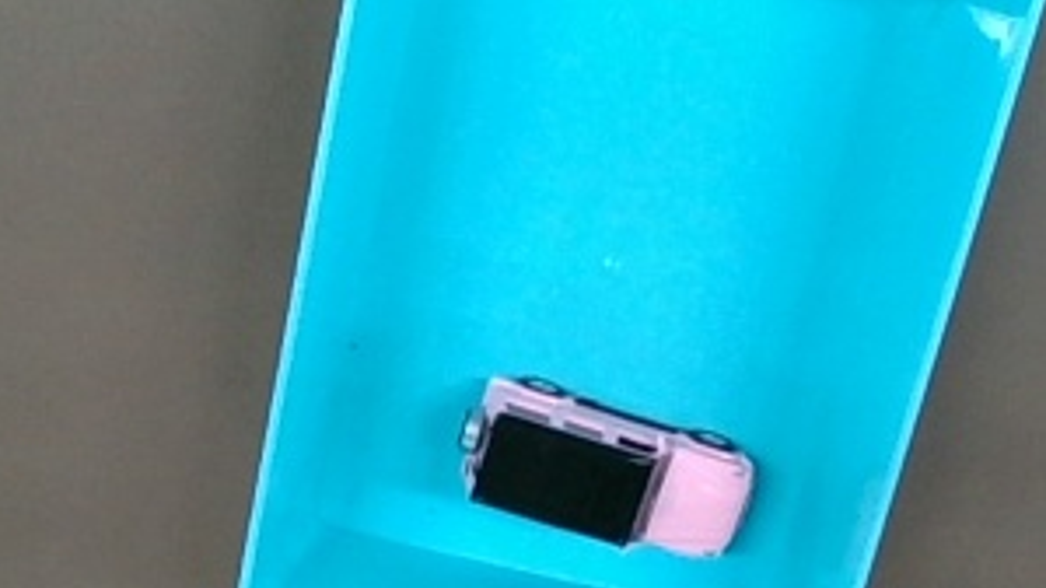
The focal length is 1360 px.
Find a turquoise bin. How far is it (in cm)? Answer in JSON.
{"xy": [627, 145], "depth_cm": 57.9}
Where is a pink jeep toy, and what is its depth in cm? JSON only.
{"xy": [610, 470], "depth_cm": 57.3}
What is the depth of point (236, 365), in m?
0.612
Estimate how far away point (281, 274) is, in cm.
60.1
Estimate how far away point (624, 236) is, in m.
0.589
